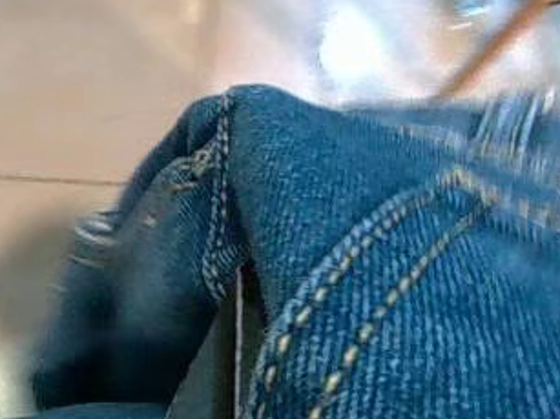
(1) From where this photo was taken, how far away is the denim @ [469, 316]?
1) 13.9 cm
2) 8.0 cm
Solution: 2)
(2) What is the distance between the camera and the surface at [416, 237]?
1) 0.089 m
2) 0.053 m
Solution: 1)
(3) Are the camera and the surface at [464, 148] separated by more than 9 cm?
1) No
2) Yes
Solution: 2)
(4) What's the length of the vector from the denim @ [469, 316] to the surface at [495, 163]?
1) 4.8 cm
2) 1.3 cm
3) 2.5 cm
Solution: 1)
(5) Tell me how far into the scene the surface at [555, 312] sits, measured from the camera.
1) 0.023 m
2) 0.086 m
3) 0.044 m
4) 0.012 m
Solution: 2)
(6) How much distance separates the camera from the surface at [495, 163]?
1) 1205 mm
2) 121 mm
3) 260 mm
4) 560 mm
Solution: 2)
